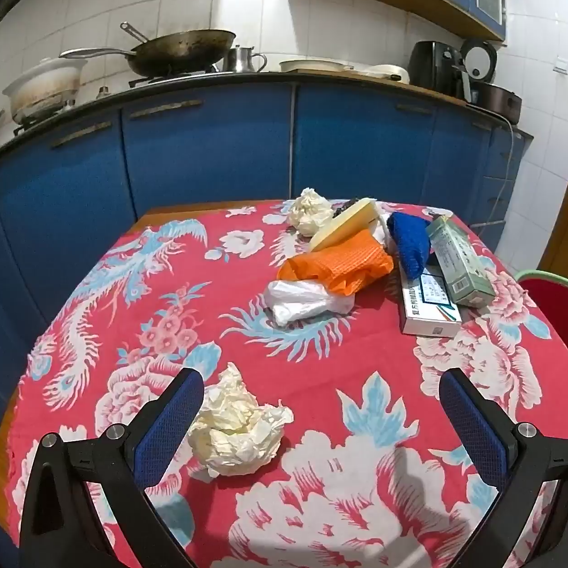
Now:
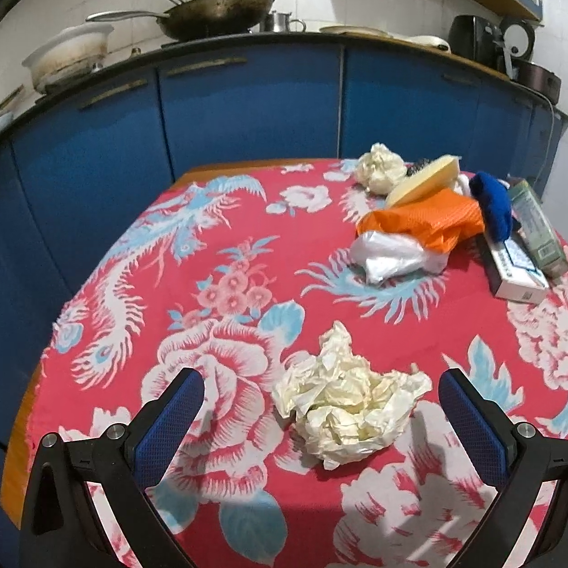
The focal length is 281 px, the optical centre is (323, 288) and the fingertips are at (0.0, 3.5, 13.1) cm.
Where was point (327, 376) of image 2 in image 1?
[213, 406]
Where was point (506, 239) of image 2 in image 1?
[420, 275]
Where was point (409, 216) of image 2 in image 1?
[315, 263]
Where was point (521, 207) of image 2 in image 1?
[439, 242]
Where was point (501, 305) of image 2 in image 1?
[409, 341]
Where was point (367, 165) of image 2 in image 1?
[297, 209]
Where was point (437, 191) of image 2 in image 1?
[355, 233]
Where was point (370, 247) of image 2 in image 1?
[276, 295]
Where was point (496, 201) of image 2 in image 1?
[404, 240]
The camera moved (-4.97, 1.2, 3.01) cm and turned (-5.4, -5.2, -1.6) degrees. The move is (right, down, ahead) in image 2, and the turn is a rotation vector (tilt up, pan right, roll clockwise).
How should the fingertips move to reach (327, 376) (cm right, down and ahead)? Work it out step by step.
Match in image 1: (213, 406)
Lens distortion: too large to triangulate
Depth by eye: about 11.1 cm
Right of the camera = (x - centre x) * depth / focal length = (327 - 323) * 11.1 / 281 = 0.2 cm
Down from the camera = (y - centre y) * depth / focal length = (376 - 288) * 11.1 / 281 = 3.5 cm
From the fingertips = (right, down, depth) - fingertips = (0.2, 3.5, 11.1) - (0.0, 3.5, 13.1) = (0.2, 0.0, -2.0) cm
Between the fingers? yes
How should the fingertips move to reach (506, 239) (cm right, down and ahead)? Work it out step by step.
Match in image 1: (420, 275)
Lens distortion: too large to triangulate
Depth by eye: about 20.3 cm
Right of the camera: about 15.8 cm
Down from the camera: about -4.2 cm
From the fingertips = (right, down, depth) - fingertips = (15.8, -4.2, 20.3) - (0.0, 3.5, 13.1) = (15.8, -7.7, 7.2) cm
Between the fingers? no
